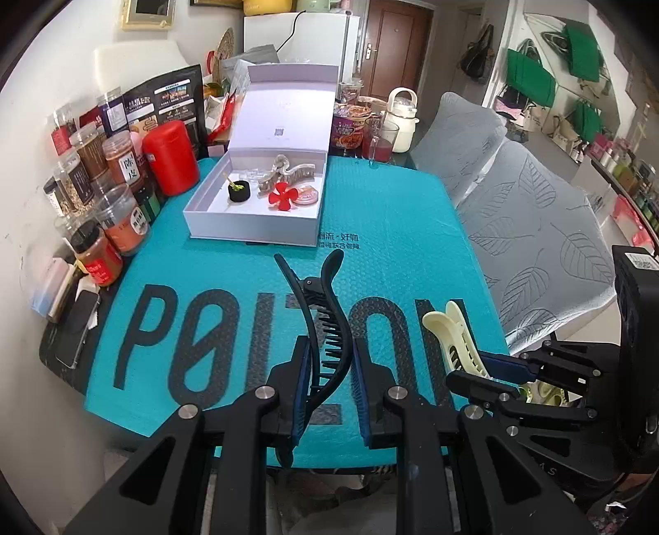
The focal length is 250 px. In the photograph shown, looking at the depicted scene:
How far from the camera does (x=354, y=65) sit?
841 millimetres

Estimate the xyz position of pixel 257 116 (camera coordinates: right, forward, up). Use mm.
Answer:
(-162, 474, 369)

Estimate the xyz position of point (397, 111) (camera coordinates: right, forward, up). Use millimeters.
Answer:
(184, 548, 445)

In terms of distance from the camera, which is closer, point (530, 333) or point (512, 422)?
point (512, 422)

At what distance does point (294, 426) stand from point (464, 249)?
45.1 cm

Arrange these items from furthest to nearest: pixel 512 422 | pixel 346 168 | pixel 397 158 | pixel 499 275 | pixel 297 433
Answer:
pixel 397 158
pixel 346 168
pixel 499 275
pixel 512 422
pixel 297 433

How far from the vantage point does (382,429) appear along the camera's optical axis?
66 millimetres

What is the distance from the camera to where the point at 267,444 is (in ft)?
0.219

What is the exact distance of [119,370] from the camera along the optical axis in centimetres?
24.1

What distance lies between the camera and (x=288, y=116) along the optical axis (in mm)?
476

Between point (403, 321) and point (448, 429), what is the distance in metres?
0.275

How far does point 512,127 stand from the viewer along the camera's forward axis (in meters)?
1.304

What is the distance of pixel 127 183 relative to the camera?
330 mm

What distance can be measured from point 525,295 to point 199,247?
612mm

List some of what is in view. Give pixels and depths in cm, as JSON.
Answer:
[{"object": "white box", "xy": [251, 231], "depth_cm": 37.5}]

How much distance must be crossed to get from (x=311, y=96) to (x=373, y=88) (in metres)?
3.639

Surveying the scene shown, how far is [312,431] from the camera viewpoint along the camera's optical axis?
0.771 feet

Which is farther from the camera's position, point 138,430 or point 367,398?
point 138,430
